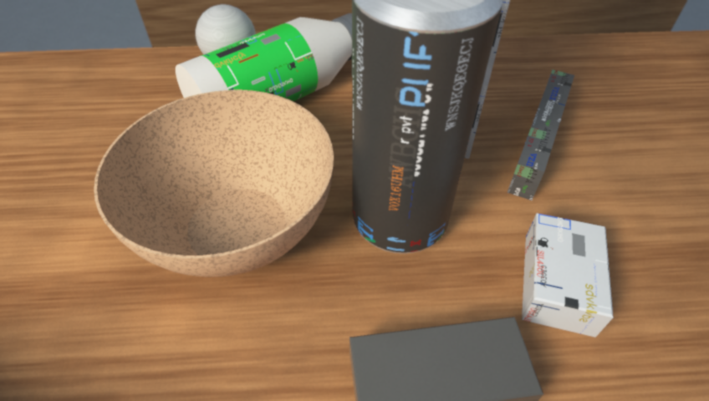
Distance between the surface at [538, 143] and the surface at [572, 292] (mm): 95
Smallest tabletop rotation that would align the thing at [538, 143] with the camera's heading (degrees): 26
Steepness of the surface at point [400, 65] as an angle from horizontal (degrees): 90
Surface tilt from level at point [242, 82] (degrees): 52
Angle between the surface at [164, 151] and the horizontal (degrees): 64
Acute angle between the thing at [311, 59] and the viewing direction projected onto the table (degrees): 51
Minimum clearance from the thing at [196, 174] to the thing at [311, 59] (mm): 12
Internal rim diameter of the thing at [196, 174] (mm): 107
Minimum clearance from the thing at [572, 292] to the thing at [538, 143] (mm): 28
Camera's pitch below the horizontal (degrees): 50
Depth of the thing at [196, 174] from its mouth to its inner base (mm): 49
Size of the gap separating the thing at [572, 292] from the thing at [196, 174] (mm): 102
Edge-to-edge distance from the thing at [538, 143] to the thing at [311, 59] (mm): 124
